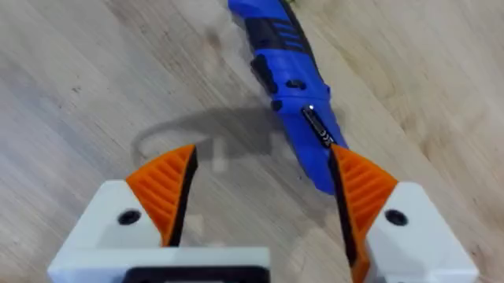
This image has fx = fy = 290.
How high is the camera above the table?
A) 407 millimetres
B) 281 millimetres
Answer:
B
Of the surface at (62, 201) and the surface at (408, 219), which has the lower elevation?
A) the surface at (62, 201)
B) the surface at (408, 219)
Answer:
A
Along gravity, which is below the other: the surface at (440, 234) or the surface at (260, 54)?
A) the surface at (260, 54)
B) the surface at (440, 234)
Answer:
A
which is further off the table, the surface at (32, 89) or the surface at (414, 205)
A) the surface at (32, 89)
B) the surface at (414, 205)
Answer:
B
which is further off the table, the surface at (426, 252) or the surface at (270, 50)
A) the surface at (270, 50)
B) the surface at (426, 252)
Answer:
B
